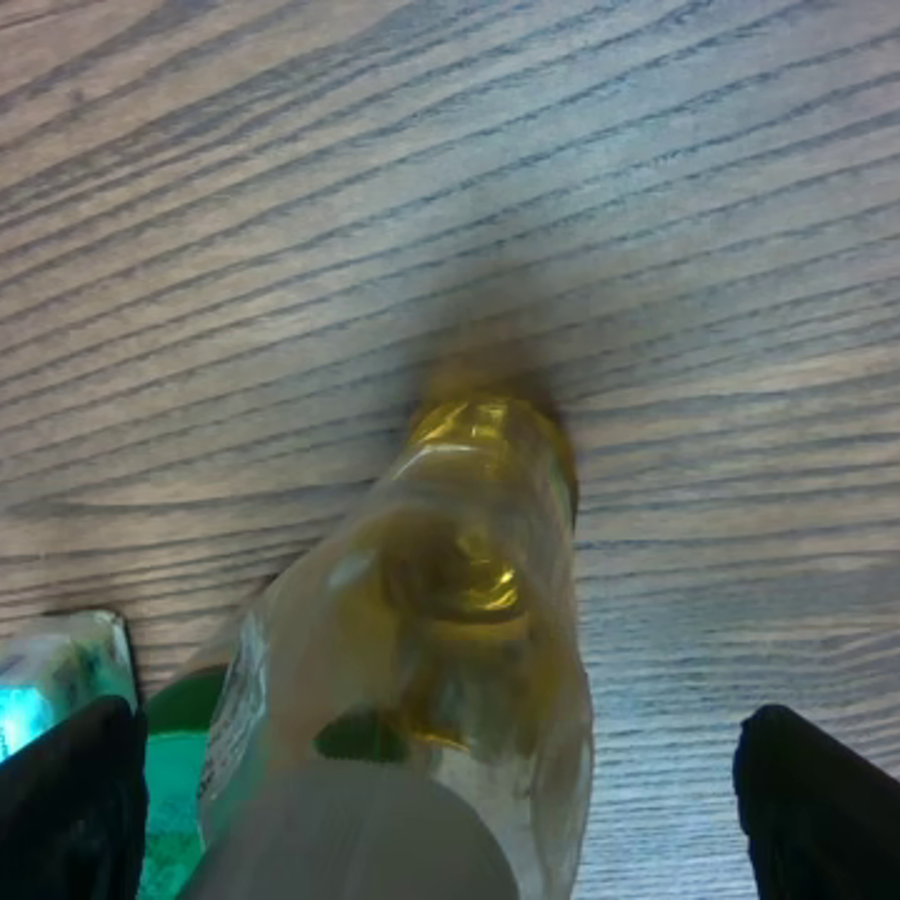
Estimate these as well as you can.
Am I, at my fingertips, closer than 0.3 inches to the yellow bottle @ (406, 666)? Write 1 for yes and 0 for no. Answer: 0
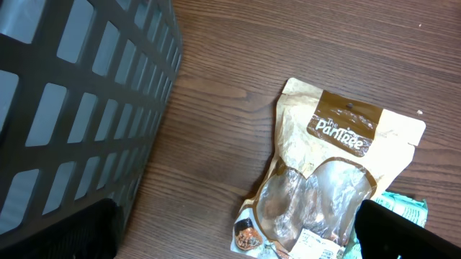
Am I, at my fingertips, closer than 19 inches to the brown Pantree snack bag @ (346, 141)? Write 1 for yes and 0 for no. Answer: 1
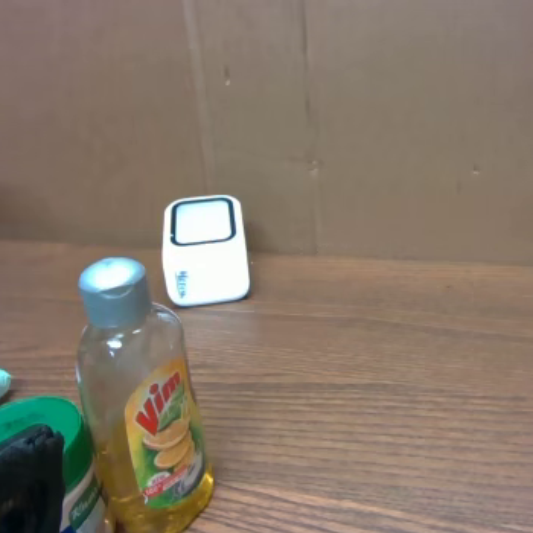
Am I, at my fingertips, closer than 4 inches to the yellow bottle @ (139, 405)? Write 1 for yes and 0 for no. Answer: 0
